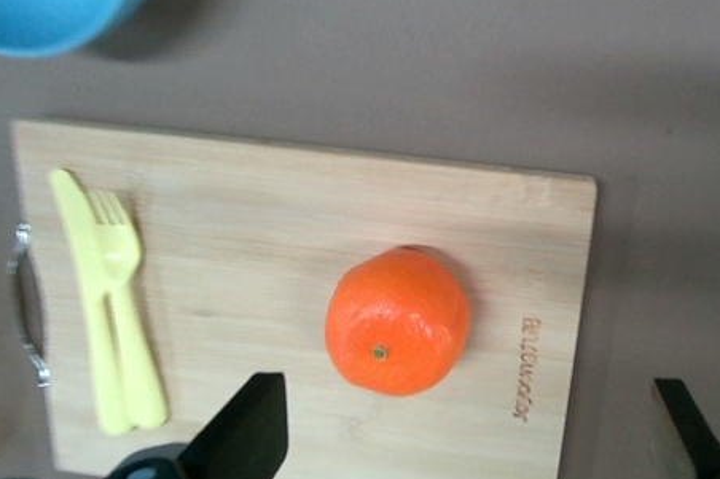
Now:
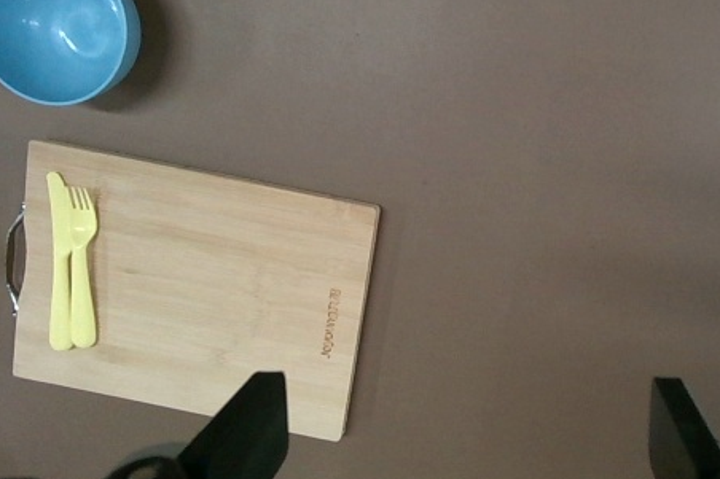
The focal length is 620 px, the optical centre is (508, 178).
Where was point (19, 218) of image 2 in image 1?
[23, 245]
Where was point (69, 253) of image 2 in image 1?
[105, 294]
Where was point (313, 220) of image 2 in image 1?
[487, 212]
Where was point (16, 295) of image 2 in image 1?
[41, 357]
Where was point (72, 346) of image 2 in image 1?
[133, 426]
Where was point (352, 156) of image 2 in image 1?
[544, 98]
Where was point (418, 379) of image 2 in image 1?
hidden
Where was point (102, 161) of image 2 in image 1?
[132, 145]
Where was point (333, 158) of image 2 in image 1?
[511, 104]
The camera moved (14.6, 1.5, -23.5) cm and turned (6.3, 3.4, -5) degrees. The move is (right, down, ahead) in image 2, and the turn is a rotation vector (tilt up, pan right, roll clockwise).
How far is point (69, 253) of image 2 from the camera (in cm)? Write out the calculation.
In image 1: (105, 294)
Lens distortion: small
With the camera's turn undone = (105, 294) rotated by (-6.3, -3.4, 5) degrees = (27, 333)
Disparity in y = 333 - 253 = 80 px
Pixels from centre = 333 - 178 = 155 px
Depth = (focal length * move down - pixels from centre * move ahead) / disparity = (620 * 1.5 - 155 * (-23.5)) / 80 = (930 - (-3642.5)) / 80 = 4572.5 / 80 = 57.2 cm
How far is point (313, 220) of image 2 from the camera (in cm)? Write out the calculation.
In image 1: (487, 212)
Lens distortion: small
With the camera's turn undone = (487, 212) rotated by (-6.3, -3.4, 5) degrees = (444, 278)
Disparity in x = 444 - 313 = 131 px
Pixels from centre = 444 - 508 = -64 px
Depth = (focal length * move right - pixels from centre * move ahead) / disparity = (620 * 14.6 - (-64) * (-23.5)) / 131 = (9052 - 1504) / 131 = 7548 / 131 = 57.6 cm
